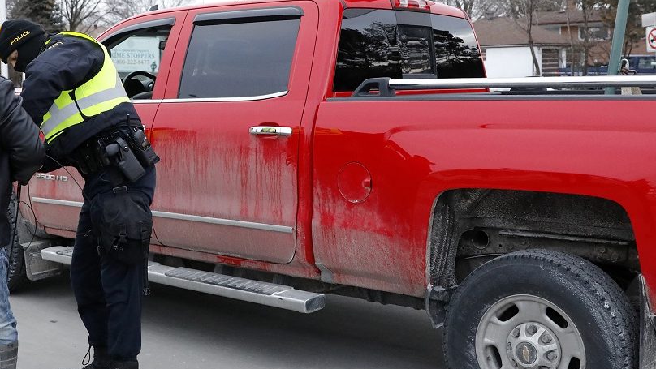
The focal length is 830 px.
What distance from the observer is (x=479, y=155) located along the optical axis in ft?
11.9

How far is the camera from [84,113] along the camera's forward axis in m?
3.75

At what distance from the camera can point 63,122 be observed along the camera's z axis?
3.76 m

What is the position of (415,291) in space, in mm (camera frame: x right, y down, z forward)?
(417, 515, 4015)

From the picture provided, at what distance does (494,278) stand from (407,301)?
0.75 m

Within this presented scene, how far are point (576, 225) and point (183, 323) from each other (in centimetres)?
282

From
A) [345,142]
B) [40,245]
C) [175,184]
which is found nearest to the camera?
[345,142]

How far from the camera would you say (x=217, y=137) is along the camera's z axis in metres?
4.54

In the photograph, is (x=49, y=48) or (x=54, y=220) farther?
(x=54, y=220)

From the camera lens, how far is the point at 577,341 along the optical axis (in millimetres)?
3477

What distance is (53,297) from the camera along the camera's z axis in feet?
20.1

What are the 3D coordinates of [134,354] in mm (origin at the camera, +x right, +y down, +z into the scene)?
(-925, 815, 3901)

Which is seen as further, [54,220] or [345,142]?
[54,220]

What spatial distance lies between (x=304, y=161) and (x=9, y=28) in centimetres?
156

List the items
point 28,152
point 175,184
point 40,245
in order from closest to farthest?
1. point 28,152
2. point 175,184
3. point 40,245

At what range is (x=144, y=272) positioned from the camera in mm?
3953

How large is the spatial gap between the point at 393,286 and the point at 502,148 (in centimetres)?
94

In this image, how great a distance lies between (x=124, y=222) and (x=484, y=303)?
1.64 m

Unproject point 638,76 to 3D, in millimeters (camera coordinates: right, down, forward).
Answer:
(1240, -433, 3396)

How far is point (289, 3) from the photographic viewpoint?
15.0 feet

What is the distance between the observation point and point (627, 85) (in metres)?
3.12

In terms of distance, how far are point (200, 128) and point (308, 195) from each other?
2.77 feet
